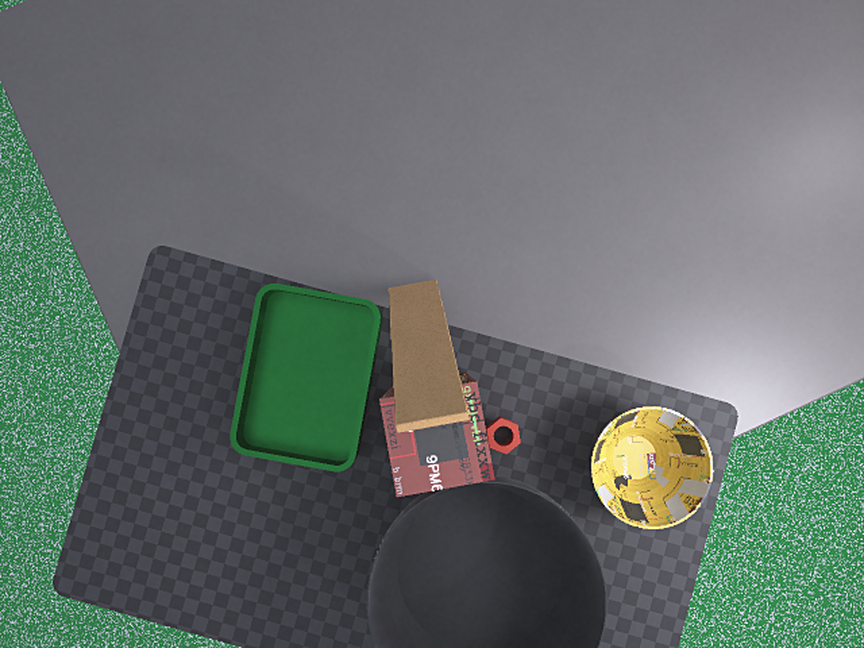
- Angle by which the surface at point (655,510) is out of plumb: 29 deg
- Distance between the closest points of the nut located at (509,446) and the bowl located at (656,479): 58 millimeters
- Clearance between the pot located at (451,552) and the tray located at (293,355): 55 millimeters
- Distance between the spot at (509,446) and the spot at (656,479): 124 millimeters
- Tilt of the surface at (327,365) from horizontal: 0 deg
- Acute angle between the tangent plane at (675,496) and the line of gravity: 31 deg
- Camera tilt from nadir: 2 deg
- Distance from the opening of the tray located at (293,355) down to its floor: 19 millimeters
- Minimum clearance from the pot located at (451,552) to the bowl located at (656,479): 26 millimeters
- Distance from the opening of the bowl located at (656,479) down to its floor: 44 millimeters
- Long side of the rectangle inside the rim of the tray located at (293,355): 130 millimeters
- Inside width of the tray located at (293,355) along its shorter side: 92 millimeters
